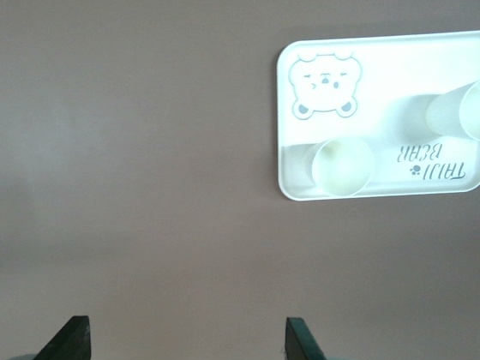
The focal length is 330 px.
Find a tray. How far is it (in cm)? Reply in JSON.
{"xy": [383, 81], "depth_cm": 46.7}
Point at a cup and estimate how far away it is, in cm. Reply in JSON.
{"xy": [452, 116], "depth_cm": 41.7}
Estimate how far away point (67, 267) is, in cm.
52.9
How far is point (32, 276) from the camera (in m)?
0.533
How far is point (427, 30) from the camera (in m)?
0.456
